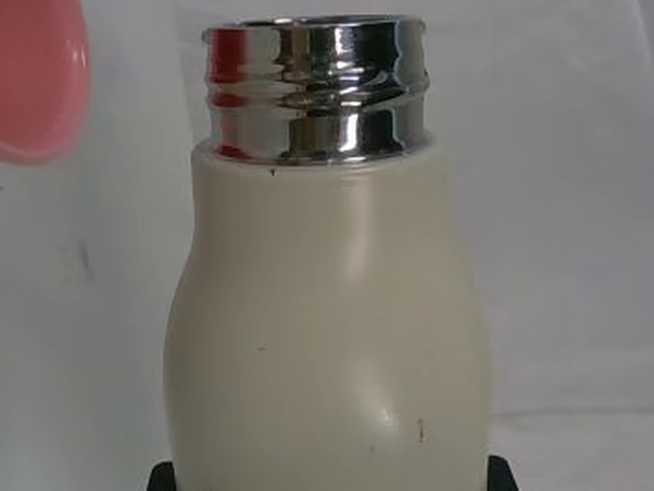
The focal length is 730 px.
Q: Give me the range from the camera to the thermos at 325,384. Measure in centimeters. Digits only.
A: 12.2
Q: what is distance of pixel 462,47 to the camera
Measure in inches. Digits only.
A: 20.2
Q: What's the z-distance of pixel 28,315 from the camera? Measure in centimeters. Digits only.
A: 24.4
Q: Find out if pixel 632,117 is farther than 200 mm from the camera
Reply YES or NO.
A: YES
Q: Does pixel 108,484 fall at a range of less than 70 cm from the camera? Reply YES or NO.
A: YES
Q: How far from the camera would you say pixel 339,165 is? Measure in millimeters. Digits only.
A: 118
